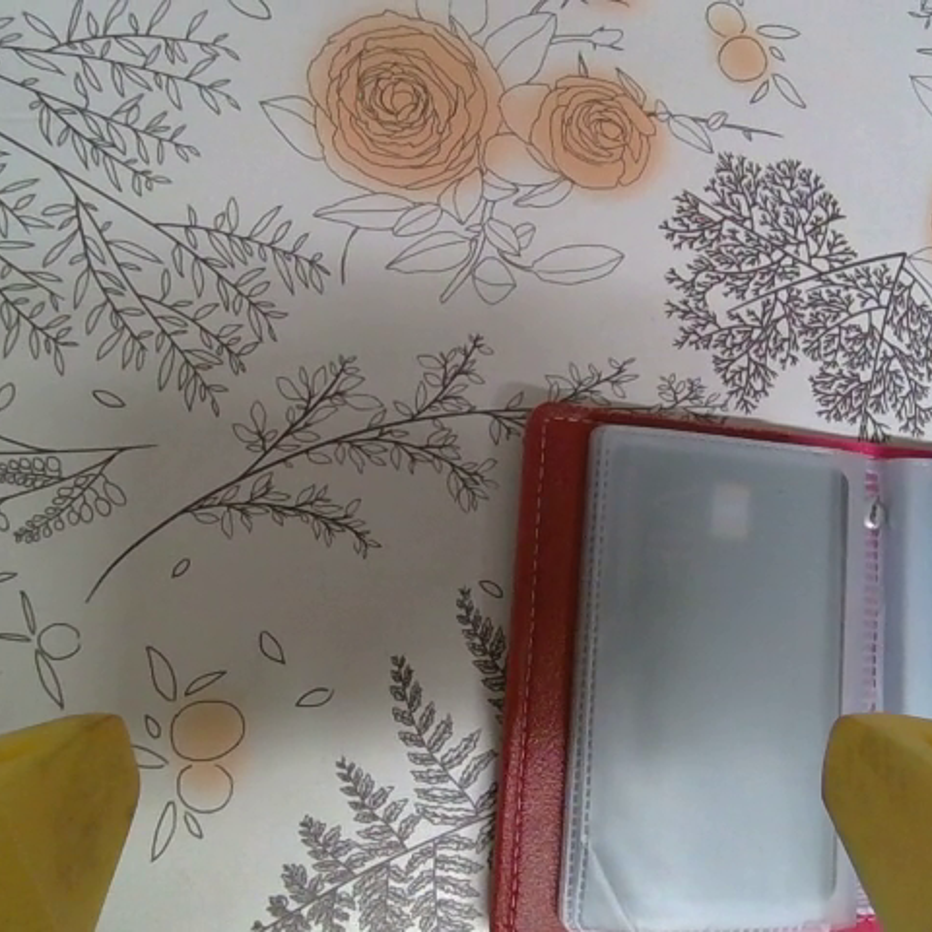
(1) How far forward, along the gripper's axis, is the card holder at pixel (701, 661) from the tips of the jaws? Reply in plain English.
Solution: Ignoring sideways offset, the card holder at pixel (701, 661) is ahead of the fingertips along the approach axis by 5.0 cm.
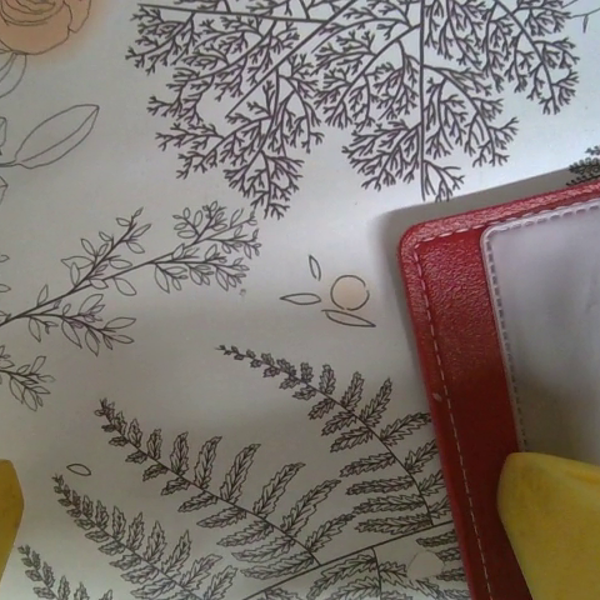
(2) How far forward, along the gripper's axis, is the card holder at pixel (459, 375) from the tips of the jaws? Reply in plain English.
Solution: Ignoring sideways offset, the card holder at pixel (459, 375) is ahead of the fingertips along the approach axis by 0.8 cm.
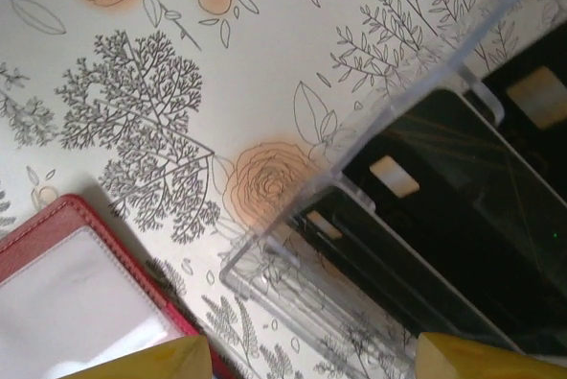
(3) How far forward, along the gripper's axis, is the credit cards at pixel (460, 228) from the tips of the jaws? Reply in plain English.
Solution: Ignoring sideways offset, the credit cards at pixel (460, 228) are ahead of the fingertips along the approach axis by 0.7 cm.
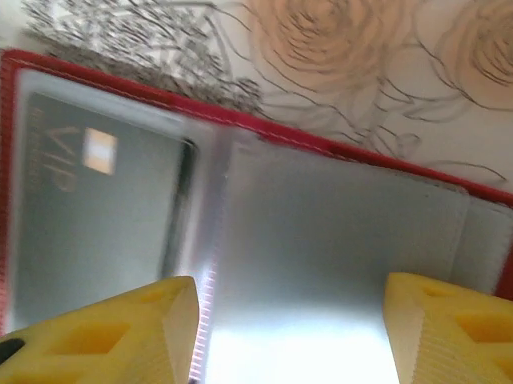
(4) How far forward, along the gripper's axis, is the VIP card at pixel (95, 204) from the tips of the jaws? Reply in plain English.
Solution: Ignoring sideways offset, the VIP card at pixel (95, 204) is ahead of the fingertips along the approach axis by 2.3 cm.
